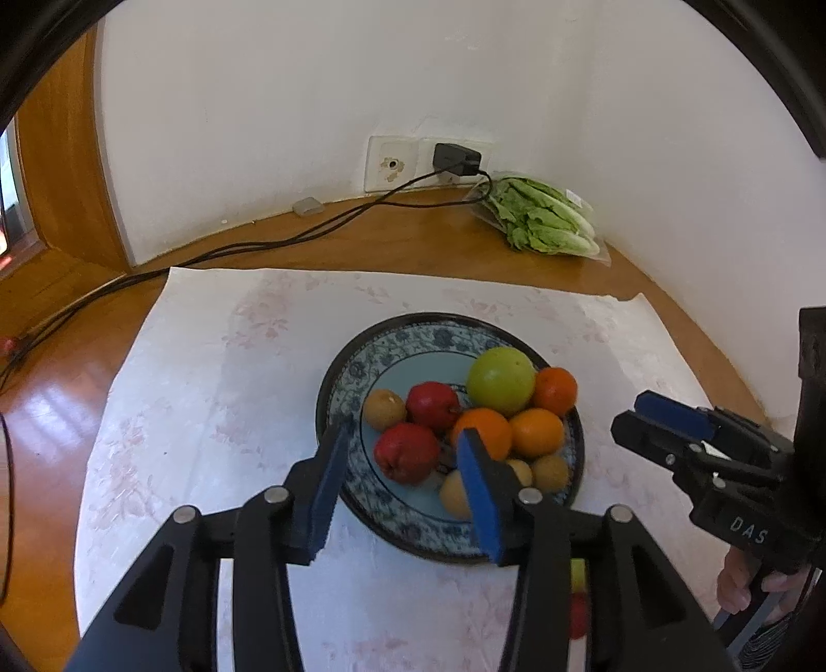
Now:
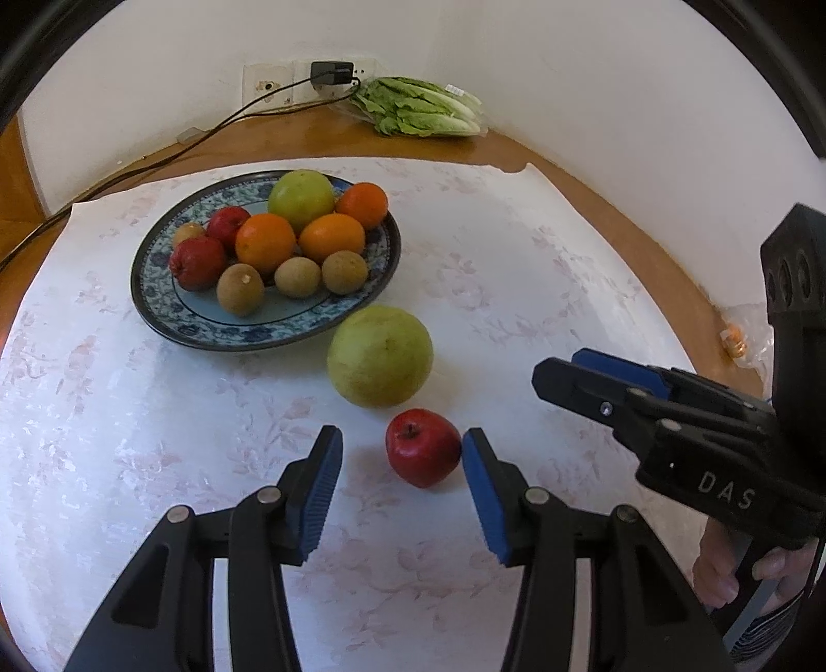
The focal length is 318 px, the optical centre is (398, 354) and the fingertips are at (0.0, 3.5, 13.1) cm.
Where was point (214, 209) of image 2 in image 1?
[389, 354]
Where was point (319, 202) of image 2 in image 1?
[525, 392]
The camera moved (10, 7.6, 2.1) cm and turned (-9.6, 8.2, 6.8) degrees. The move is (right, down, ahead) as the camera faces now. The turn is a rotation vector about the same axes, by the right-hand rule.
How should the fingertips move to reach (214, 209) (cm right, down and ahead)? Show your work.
Same point in image 1: (389, 354)
Lens distortion: too large to triangulate
Depth by eye ≈ 19.4 cm
Right of the camera ≈ -14.0 cm
Down from the camera ≈ -11.0 cm
Offset = (right, down, depth) - fingertips = (-14.0, -11.0, 19.4) - (0.0, 3.5, 13.1) = (-14.0, -14.5, 6.3) cm
Between the fingers? no
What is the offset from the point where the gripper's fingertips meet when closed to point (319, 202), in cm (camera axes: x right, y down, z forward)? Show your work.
Same point in image 1: (525, 392)
Lens distortion: too large to triangulate
Depth by eye ≈ 17.2 cm
Right of the camera ≈ -4.8 cm
Down from the camera ≈ -9.2 cm
Offset = (right, down, depth) - fingertips = (-4.8, -9.2, 17.2) - (0.0, 3.5, 13.1) = (-4.8, -12.7, 4.1) cm
Between the fingers? no
